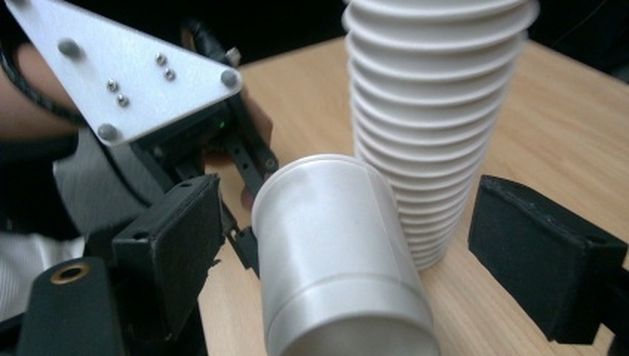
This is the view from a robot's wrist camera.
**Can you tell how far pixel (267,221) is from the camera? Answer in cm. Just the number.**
14.5

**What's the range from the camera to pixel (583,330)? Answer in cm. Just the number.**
6.7

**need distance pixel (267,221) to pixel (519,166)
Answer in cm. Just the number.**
32.9

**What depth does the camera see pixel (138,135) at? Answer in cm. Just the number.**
13.4

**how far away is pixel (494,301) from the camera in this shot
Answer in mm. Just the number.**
263

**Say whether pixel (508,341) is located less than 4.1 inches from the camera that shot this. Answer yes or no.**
no

